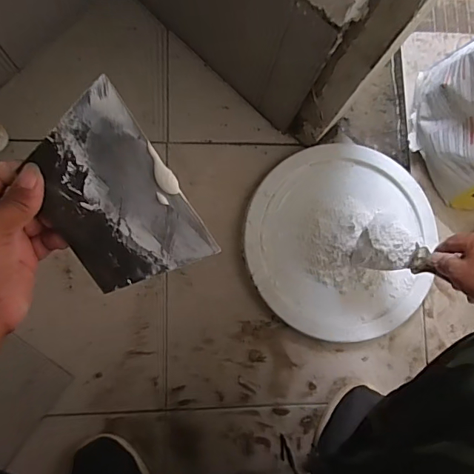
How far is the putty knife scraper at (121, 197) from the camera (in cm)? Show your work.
Opposite edges: (95, 79), (214, 255)
Actual size ≈ 16.0 cm
Size in the image = √((214 - 95)² + (255 - 79)²) = 212 px
Focal length ≈ 450 px
Depth = focal length × actual size / size in the image = 450 × 16.0 / 212 = 34.0 cm
